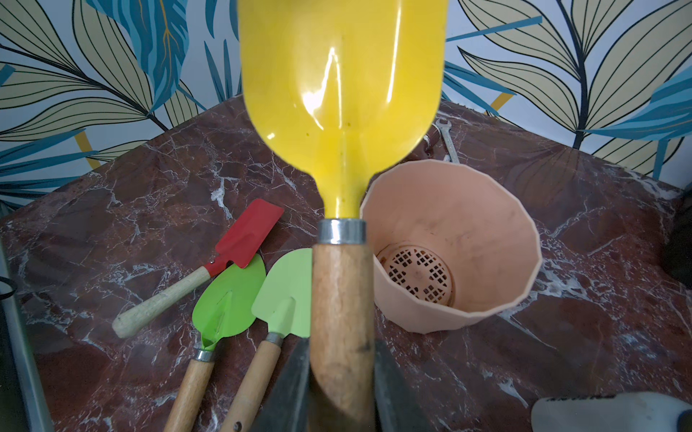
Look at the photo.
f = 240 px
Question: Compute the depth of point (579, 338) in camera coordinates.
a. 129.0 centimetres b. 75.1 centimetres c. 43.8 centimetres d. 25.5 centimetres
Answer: d. 25.5 centimetres

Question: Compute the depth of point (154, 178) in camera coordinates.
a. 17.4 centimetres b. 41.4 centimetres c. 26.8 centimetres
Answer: b. 41.4 centimetres

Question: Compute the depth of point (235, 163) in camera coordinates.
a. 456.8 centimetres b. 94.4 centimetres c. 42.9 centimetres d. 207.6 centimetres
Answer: c. 42.9 centimetres

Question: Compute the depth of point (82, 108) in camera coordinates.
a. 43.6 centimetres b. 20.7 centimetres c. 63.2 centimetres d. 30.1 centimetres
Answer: a. 43.6 centimetres

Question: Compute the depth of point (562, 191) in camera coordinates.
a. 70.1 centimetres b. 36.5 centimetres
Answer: b. 36.5 centimetres

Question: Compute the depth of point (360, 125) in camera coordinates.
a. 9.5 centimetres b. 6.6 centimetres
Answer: a. 9.5 centimetres

